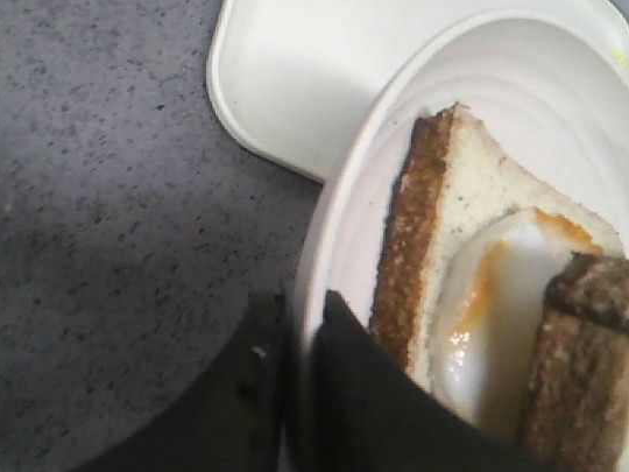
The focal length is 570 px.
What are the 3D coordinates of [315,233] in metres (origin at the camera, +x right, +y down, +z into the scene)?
(0.000, 0.000, 0.116)

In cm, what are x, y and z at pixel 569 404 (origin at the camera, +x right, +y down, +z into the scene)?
(6.1, 4.0, 14.4)

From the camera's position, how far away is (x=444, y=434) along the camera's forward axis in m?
0.07

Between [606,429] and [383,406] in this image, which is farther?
[606,429]

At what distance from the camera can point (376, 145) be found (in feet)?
0.51

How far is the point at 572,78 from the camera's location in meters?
0.18

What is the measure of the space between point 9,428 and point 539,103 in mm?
197

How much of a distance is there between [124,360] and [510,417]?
125mm

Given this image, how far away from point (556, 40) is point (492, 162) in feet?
0.14

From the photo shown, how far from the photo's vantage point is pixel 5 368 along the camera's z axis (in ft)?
0.59

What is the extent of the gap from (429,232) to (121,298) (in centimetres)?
11.4

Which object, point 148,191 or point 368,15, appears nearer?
point 148,191

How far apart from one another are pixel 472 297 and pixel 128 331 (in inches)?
4.72

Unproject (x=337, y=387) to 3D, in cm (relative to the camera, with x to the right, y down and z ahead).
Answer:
(0.3, 2.2, 8.5)

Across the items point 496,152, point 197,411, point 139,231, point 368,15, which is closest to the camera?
point 197,411

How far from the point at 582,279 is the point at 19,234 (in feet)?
0.56

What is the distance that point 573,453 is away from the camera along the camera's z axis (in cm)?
14.1

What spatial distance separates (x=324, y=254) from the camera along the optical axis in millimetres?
109

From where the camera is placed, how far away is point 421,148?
15.9 centimetres

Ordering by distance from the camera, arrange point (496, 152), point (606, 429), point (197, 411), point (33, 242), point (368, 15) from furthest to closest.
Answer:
point (368, 15), point (33, 242), point (496, 152), point (606, 429), point (197, 411)

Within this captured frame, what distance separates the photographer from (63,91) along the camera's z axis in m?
0.20

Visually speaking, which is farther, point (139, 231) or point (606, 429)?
point (139, 231)

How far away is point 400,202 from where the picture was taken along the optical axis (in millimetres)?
159
